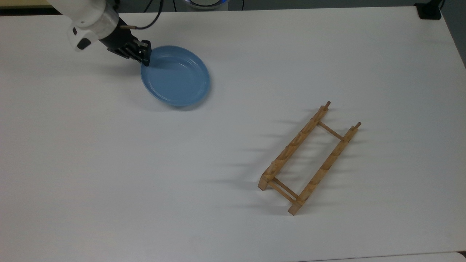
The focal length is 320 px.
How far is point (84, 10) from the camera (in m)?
0.670
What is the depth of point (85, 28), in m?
0.713
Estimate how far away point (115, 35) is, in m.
0.759
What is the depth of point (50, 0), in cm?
63.4
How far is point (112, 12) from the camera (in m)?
0.727
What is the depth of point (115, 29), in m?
0.776
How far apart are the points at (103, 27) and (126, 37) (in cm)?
7.3
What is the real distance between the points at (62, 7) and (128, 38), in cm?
16.8
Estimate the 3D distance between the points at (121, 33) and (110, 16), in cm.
5.2
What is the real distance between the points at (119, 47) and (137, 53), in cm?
6.5
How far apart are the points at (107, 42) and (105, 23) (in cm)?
6.1
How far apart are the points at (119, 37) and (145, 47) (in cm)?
7.0
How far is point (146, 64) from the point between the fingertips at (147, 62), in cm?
1.9
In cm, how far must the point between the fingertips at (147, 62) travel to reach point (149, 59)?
2.4
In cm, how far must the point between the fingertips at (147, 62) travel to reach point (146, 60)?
2.8
